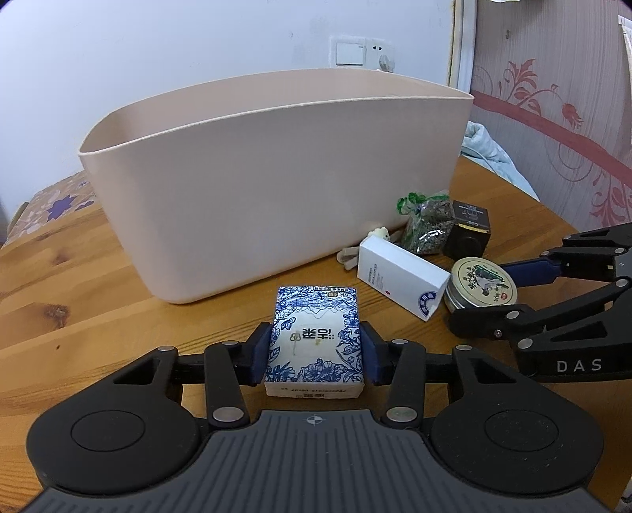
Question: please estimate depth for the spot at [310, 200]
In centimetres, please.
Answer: 16.2cm

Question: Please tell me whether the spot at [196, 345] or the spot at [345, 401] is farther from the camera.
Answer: The spot at [196, 345]

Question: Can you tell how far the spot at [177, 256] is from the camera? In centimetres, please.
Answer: 14.6cm

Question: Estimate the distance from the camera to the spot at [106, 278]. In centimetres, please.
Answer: 20.8cm

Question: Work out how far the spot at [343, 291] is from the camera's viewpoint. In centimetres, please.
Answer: 16.2cm

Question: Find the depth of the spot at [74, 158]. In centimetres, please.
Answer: 40.2cm

